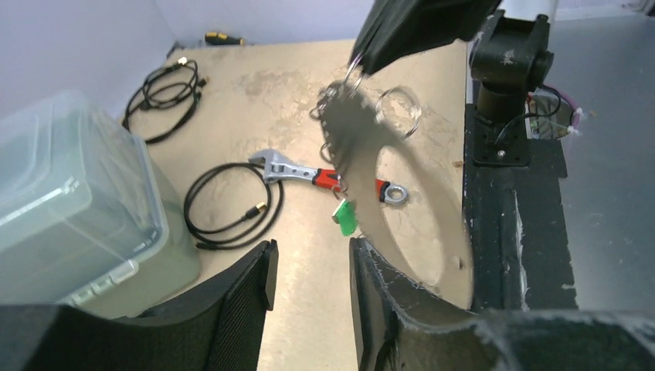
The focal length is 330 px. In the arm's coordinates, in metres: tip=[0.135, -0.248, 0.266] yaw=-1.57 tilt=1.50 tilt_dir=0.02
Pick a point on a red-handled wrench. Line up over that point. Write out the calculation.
Red-handled wrench: pixel (280, 169)
Going straight down, the gripper lands at: (374, 359)
Gap right in the image: about -0.123 m
Gap up in the image: about 0.266 m
Image right, in the arm's axes = (cos(yaw), sin(yaw)) = (cos(-1.57), sin(-1.57)) = (0.001, -1.000)
Image up, in the arm's axes = (-sin(yaw), cos(yaw)) = (1.000, 0.001)
Move = gap right * image right + gap up * image up = -0.123 * (0.001, -1.000) + 0.266 * (1.000, 0.001) = (0.266, 0.123) m
New position = tip + move = (0.135, -0.248) + (0.266, 0.123) = (0.401, -0.125) m
Length of the move = sqrt(0.266^2 + 0.123^2) = 0.293 m
Lined up to begin with (within 0.02 m)? 0.293 >= 0.02, so no
